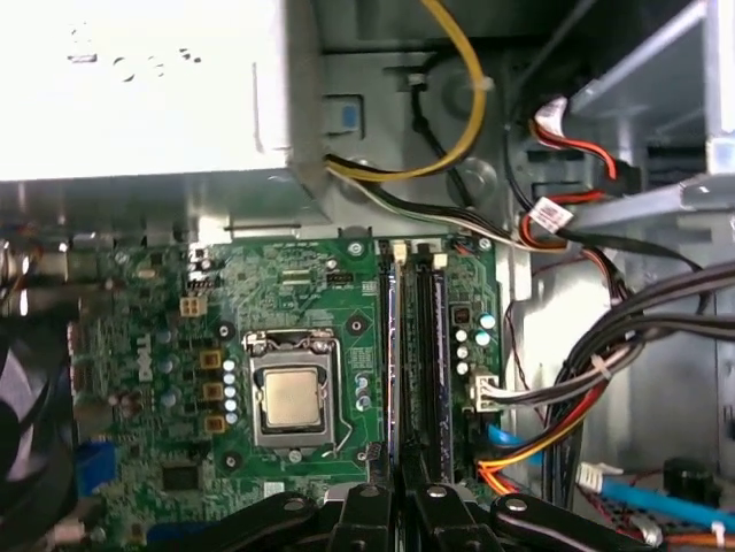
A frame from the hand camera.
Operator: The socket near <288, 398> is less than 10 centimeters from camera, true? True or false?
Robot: false
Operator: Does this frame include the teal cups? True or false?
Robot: false
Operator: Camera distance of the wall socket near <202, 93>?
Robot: not in frame
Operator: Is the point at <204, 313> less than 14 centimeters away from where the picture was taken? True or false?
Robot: false
